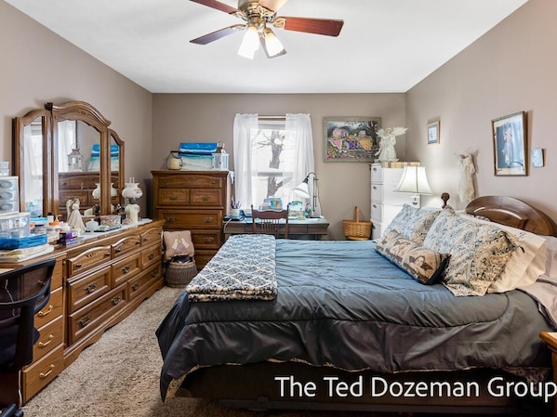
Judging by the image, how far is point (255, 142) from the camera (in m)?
4.58

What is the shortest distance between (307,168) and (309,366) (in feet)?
10.4

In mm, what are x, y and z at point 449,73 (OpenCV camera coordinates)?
(1723, -1359, 3269)

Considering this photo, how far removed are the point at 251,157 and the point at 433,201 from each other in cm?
240

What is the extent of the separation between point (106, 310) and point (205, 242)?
154cm

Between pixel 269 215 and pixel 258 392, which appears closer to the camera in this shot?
pixel 258 392

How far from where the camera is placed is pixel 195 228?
4124mm

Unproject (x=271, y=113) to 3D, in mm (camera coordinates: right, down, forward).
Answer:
(-105, -1327, 4527)

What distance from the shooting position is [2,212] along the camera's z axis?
1986 mm

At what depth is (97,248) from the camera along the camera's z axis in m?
2.56

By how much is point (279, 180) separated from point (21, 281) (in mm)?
3422

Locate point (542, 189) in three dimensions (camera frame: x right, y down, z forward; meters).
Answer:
(1.71, -0.12, 2.10)

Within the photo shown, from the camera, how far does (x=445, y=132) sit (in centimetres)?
336

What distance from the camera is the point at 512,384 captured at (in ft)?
5.34

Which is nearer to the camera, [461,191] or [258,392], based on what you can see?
[258,392]

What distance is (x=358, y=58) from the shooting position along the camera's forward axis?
10.6 feet

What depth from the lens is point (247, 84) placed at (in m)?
4.11

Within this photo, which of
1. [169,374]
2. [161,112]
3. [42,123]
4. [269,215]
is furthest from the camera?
[161,112]

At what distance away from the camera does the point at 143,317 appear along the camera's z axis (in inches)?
121

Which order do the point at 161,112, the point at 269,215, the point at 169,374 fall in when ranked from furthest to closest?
the point at 161,112
the point at 269,215
the point at 169,374

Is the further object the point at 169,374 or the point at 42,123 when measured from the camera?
the point at 42,123

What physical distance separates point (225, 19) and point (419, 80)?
259cm

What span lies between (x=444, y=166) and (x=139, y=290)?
344cm
